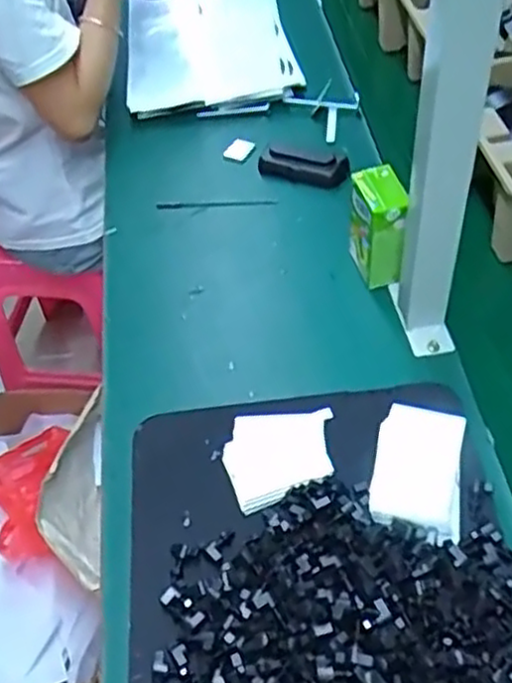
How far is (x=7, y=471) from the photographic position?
1132 millimetres

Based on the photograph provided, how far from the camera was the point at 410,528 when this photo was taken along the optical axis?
1.870 ft

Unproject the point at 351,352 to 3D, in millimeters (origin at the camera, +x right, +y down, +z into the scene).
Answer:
(93, 11, 724)

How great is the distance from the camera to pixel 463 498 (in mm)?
613

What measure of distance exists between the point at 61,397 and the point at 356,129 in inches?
23.73

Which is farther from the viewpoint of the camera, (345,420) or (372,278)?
(372,278)

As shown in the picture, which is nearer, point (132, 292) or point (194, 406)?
point (194, 406)

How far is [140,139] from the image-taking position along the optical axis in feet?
3.212

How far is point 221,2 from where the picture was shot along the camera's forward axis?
45.81 inches

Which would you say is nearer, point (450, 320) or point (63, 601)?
point (450, 320)

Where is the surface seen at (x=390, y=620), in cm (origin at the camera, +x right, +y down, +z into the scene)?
(9.4, 19.5, 51.9)

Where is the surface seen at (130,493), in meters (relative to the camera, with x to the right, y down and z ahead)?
(-0.112, 0.136, 0.656)

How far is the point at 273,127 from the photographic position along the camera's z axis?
0.976m

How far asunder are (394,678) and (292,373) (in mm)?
298

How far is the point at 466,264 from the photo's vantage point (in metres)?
0.823

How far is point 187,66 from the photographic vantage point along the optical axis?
1.117m

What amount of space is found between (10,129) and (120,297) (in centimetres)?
35.6

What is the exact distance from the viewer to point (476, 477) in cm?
61.6

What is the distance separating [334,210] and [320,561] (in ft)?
1.415

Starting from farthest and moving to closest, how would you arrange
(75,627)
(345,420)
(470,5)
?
(75,627) > (345,420) > (470,5)

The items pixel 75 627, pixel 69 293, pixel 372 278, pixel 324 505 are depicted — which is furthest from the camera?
pixel 69 293

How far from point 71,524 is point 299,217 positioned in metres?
0.476

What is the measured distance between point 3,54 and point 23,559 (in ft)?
2.197
